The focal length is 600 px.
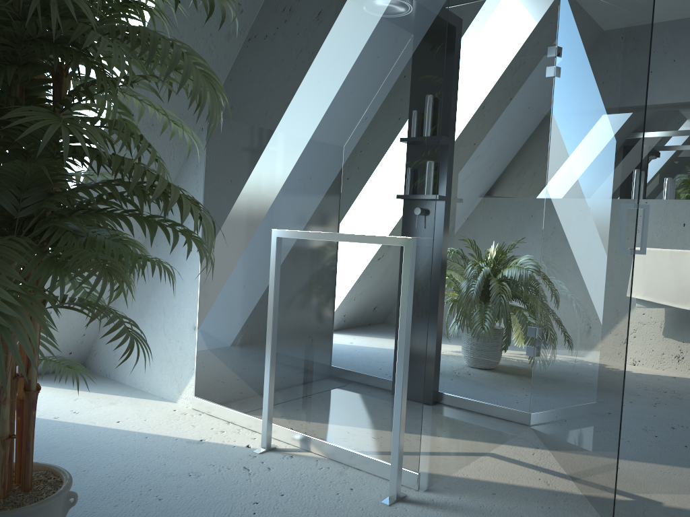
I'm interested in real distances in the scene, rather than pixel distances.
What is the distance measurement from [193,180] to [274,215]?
57 cm

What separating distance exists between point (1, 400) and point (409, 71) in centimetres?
156

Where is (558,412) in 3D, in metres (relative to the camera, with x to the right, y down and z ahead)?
(0.86, 0.62, 2.40)

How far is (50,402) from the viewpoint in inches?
109

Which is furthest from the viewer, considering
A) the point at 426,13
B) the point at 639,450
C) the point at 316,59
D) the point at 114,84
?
the point at 639,450

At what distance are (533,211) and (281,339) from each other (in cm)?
133

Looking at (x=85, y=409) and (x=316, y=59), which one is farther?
(x=85, y=409)

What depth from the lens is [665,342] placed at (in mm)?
4281

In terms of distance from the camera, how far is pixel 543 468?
2.30m

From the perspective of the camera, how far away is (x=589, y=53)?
2280mm

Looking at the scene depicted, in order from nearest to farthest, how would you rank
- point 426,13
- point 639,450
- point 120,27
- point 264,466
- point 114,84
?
point 120,27 → point 114,84 → point 426,13 → point 264,466 → point 639,450

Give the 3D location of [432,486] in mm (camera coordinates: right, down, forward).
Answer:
(304, 794, 2079)

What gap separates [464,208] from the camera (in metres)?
3.03

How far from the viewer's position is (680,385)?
12.6ft

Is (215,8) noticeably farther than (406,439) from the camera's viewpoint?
Yes

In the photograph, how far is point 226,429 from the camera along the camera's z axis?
253 cm

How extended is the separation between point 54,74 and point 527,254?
218 cm

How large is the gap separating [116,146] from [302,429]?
1.42m

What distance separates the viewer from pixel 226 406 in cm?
265

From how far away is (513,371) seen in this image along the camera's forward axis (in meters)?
2.87

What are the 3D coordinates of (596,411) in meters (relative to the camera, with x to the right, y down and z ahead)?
(0.84, 0.51, 2.00)

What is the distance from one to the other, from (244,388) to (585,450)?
1364 millimetres
